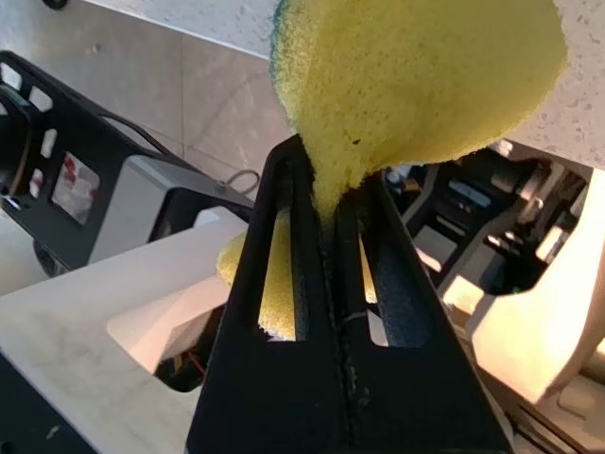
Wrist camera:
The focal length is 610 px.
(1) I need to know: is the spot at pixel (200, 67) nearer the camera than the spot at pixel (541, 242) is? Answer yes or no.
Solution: No
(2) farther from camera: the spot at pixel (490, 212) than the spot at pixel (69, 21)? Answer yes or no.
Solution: No
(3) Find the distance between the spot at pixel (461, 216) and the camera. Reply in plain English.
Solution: In this image, the depth of the spot at pixel (461, 216) is roughly 104.6 centimetres.
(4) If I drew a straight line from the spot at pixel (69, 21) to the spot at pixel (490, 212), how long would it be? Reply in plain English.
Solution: As the crow flies, the spot at pixel (69, 21) to the spot at pixel (490, 212) is 147.7 centimetres.
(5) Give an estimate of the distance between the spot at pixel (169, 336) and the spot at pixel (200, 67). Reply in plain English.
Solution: The distance separating the spot at pixel (169, 336) and the spot at pixel (200, 67) is roughly 135.7 centimetres.
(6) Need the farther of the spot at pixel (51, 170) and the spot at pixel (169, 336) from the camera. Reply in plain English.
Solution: In terms of distance to the camera, between the spot at pixel (51, 170) and the spot at pixel (169, 336) the larger belongs to the spot at pixel (51, 170).
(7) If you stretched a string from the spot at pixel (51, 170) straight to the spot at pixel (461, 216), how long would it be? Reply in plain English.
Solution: In the real scene, the spot at pixel (51, 170) and the spot at pixel (461, 216) are separated by 69.4 centimetres, point to point.
